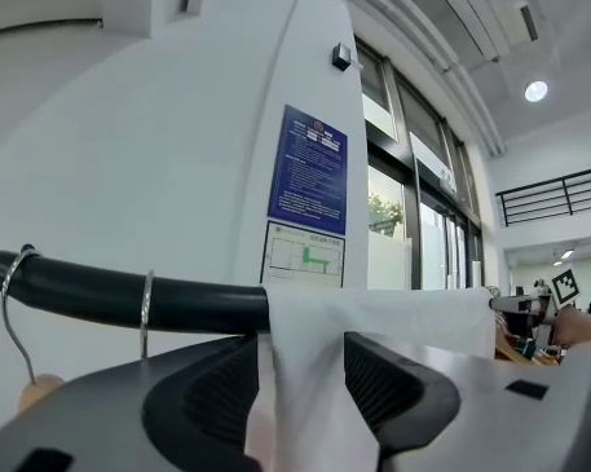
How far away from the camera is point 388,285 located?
4.343 feet

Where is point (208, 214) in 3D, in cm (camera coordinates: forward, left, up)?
(49.2, 22.8, 5.8)

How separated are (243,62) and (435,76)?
351.2 cm

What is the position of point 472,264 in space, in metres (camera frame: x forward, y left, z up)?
(2.235, -2.589, -0.407)

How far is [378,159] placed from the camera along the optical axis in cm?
146.6

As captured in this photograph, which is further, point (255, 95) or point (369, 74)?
point (369, 74)

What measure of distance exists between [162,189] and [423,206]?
2141mm

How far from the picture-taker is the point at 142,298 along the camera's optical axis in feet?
0.225

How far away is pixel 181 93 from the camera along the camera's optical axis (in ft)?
1.634

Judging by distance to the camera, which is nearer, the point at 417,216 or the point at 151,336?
the point at 151,336

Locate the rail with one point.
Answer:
(122, 292)

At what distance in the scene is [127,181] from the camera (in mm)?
407

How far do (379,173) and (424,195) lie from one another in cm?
67.6

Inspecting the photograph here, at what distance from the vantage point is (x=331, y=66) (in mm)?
859

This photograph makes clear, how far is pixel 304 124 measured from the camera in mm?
686

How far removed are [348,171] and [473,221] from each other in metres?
3.336

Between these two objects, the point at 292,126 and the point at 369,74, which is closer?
the point at 292,126

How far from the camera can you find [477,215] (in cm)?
295.2
